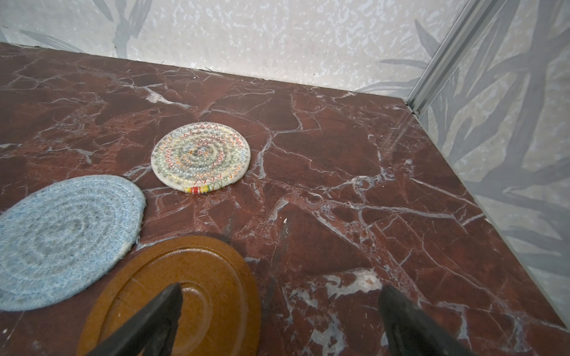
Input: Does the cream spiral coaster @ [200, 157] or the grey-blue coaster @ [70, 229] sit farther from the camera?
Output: cream spiral coaster
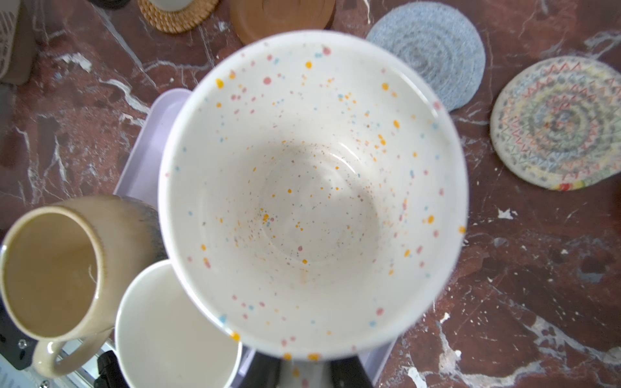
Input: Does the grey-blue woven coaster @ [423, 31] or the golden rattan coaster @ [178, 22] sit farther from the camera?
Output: golden rattan coaster
